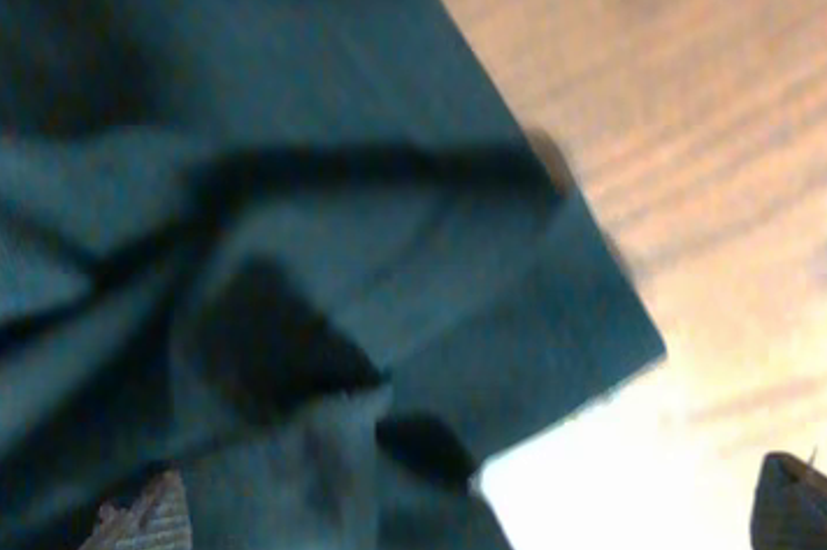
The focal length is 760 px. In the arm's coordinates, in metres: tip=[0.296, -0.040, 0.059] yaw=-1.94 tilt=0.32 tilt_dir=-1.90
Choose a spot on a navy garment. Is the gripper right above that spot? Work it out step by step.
Navy garment: pixel (154, 223)
Where the gripper would land: (363, 288)
Error right in the image ≈ -0.038 m
Error up in the image ≈ 0.017 m
Image right, in the arm's axes = (cos(yaw), sin(yaw)) = (cos(-1.94), sin(-1.94)) = (-0.361, -0.933)
Image up, in the arm's axes = (-sin(yaw), cos(yaw)) = (0.933, -0.361)
Move = error right × image right + error up × image up = -0.038 × (-0.361, -0.933) + 0.017 × (0.933, -0.361) = (0.030, 0.029) m
Goal = tip + move = (0.296, -0.040) + (0.030, 0.029) = (0.326, -0.011) m
Distance to move = √(0.030² + 0.029²) = 0.042 m
Lined up (within 0.02 m)? 0.042 ≥ 0.02, so no
